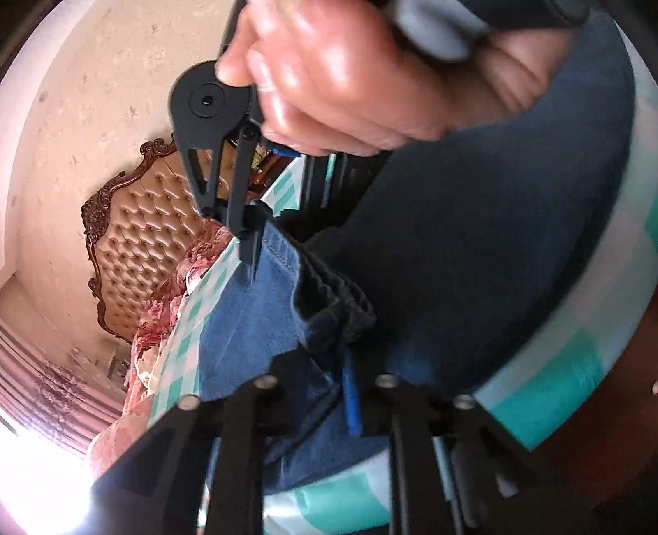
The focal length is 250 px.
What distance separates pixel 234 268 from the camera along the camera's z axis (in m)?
0.492

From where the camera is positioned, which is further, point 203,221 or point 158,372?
point 203,221

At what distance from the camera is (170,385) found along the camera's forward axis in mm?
403

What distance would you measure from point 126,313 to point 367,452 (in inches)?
98.24

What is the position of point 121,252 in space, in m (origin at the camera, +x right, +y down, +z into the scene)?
(-1.594, -0.133, 1.466)

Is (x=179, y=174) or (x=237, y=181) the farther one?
(x=179, y=174)

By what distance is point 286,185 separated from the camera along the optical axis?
0.504 metres

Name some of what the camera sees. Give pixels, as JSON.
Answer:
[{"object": "lighter hem", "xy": [329, 329]}]

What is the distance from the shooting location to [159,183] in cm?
130.1

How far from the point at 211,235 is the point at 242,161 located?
4.079 feet

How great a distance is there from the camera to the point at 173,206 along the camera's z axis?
1.415m

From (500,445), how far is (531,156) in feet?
0.506

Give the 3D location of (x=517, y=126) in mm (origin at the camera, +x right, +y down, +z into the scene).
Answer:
(136, -104, 122)

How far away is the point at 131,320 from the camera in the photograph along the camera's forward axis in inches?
70.35

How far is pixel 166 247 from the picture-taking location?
1552 mm

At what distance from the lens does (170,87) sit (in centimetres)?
104.4

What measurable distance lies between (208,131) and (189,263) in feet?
4.628

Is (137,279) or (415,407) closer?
(415,407)
